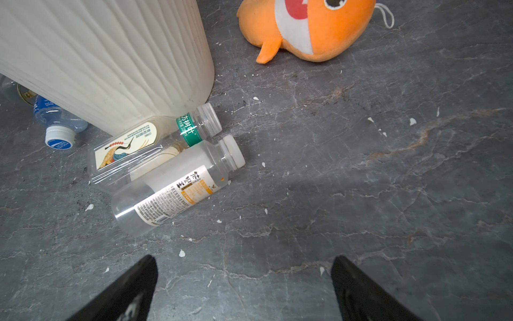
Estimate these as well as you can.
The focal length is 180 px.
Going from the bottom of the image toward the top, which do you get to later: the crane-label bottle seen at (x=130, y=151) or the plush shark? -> the plush shark
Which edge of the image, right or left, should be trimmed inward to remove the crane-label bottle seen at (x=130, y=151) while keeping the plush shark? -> left
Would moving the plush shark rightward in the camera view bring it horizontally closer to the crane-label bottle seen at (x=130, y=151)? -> no
